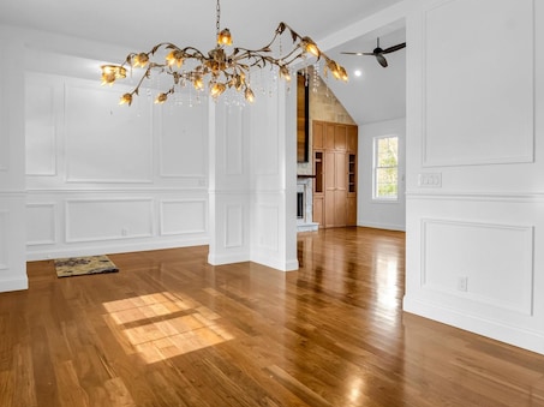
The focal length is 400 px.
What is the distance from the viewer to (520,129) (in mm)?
2696

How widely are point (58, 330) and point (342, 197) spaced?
8534mm

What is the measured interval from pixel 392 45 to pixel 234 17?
15.1 ft

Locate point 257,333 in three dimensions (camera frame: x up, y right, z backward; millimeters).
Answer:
(-967, -103, -3018)

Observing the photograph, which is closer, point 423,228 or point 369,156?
point 423,228

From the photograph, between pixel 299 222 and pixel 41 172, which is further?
pixel 299 222

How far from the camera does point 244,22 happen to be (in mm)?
4131

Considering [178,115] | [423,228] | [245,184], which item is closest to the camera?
[423,228]

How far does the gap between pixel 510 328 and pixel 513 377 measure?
0.58m

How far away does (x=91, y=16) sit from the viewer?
159 inches

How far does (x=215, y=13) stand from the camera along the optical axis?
12.9ft

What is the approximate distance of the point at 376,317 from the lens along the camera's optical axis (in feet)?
10.9

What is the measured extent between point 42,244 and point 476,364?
19.6 ft

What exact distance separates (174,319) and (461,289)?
232 cm

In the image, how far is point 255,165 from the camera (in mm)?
5748

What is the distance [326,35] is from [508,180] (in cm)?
259

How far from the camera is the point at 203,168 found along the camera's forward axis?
7.55 m

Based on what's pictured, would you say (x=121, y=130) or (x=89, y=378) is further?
(x=121, y=130)

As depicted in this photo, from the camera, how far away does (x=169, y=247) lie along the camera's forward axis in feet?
23.5

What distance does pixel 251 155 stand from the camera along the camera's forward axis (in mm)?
5798

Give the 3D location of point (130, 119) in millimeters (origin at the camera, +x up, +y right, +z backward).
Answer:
(1436, -2399, -6860)

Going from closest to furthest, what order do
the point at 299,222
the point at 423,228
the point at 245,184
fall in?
1. the point at 423,228
2. the point at 245,184
3. the point at 299,222

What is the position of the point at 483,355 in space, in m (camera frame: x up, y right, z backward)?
(-1.00, 1.39, -2.58)
